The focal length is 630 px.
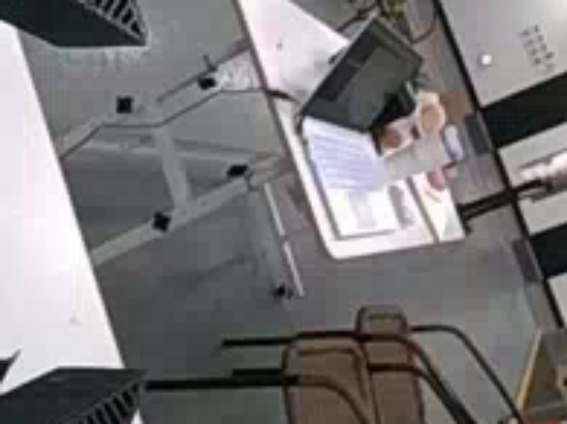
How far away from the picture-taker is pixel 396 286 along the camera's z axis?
3.52 m

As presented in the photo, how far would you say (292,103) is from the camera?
1.16m

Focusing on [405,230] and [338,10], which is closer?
[405,230]

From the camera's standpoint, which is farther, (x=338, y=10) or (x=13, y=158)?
(x=338, y=10)

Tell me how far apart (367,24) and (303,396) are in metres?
0.82

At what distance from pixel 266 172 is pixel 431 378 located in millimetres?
711

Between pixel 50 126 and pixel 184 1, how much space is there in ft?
3.55

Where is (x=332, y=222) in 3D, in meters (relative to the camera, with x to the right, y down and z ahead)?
(0.092, 0.018, 1.138)

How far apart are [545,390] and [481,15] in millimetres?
4653

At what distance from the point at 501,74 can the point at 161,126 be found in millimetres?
7407

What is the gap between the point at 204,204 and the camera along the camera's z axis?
4.311 feet

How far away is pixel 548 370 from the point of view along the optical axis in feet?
22.94

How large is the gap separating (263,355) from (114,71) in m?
1.02

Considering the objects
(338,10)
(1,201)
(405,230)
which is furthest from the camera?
(338,10)

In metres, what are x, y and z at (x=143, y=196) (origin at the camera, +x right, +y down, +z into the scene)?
(-0.391, -0.047, 1.883)

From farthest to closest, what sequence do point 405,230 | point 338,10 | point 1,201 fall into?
point 338,10 > point 405,230 > point 1,201

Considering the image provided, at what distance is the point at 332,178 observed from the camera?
3.911ft

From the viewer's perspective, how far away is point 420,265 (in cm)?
411.7

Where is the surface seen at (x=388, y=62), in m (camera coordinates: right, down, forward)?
(0.217, -0.308, 1.278)

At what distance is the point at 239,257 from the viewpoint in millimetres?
2202

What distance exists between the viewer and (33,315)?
0.46 metres

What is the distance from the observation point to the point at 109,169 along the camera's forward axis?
5.913ft
